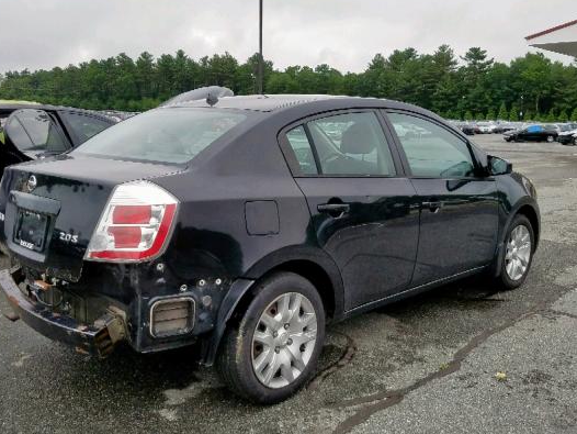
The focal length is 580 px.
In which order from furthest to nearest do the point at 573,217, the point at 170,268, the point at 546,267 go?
1. the point at 573,217
2. the point at 546,267
3. the point at 170,268

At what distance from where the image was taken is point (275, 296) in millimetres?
2863

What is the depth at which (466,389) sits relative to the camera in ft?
10.4

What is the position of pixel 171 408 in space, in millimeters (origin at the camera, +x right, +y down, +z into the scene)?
(-587, 959, 2935)

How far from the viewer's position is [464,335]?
3.94 meters

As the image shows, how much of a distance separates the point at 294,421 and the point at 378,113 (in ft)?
6.42

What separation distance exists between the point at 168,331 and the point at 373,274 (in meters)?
1.36

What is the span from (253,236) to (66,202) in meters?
0.89

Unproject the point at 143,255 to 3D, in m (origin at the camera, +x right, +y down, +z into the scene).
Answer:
(-0.62, 0.16, 2.49)

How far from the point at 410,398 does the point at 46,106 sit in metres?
5.04

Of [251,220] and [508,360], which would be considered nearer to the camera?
[251,220]

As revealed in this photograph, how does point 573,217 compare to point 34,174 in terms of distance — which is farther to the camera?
point 573,217

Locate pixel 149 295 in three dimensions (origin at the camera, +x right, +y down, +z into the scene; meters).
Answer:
(-0.60, 0.34, 2.52)

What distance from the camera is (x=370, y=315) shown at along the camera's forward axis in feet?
14.1

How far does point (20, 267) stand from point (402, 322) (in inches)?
99.6

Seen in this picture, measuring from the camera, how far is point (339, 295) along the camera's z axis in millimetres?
3272

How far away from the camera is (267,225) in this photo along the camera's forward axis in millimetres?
2837

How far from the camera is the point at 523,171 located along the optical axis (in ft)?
56.4

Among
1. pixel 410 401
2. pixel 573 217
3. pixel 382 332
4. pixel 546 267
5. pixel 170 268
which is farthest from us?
pixel 573 217

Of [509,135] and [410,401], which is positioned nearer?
[410,401]

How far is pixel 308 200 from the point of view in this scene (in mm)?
3036

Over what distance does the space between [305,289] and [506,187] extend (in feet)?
7.68

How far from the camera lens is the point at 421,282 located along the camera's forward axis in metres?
3.88
